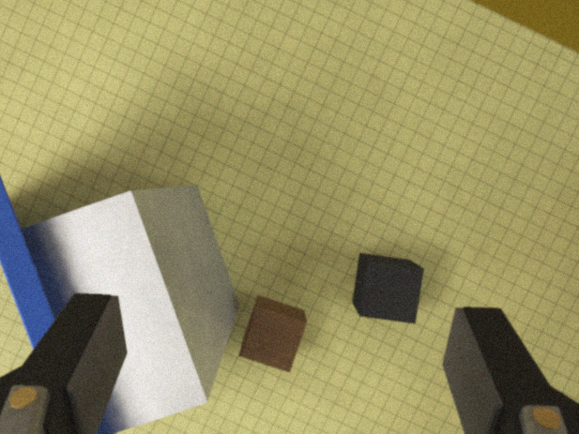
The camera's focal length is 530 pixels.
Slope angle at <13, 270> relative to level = 29°
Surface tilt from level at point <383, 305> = 0°
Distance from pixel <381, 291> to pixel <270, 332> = 6.5 centimetres
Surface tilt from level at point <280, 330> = 0°
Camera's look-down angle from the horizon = 86°
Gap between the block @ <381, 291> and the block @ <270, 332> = 2.9 centimetres
